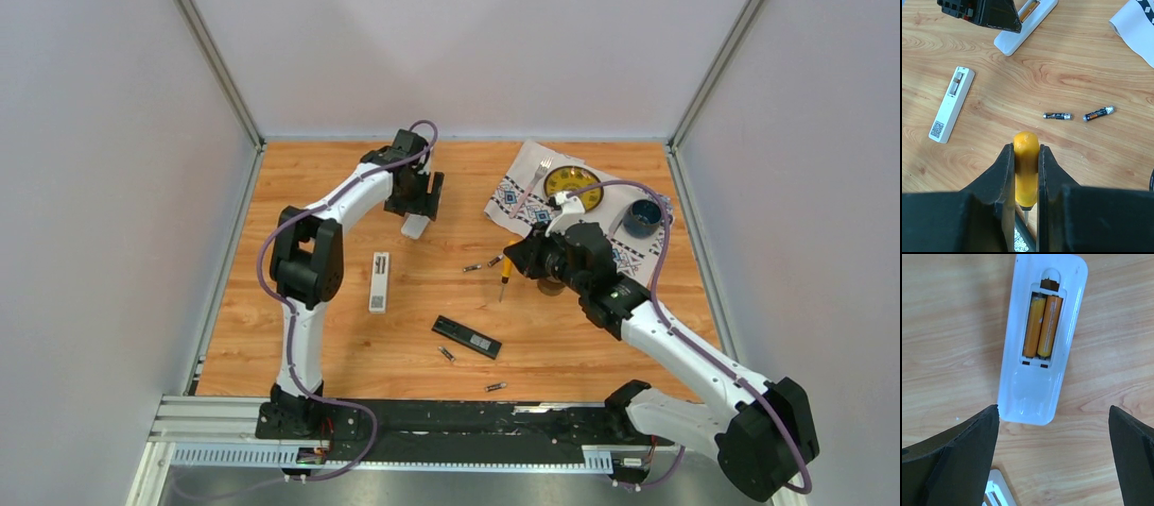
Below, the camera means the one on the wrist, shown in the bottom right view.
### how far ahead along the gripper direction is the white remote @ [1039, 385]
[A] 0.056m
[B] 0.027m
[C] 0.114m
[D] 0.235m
B

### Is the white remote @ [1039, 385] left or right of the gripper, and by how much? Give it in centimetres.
left: 1.1cm

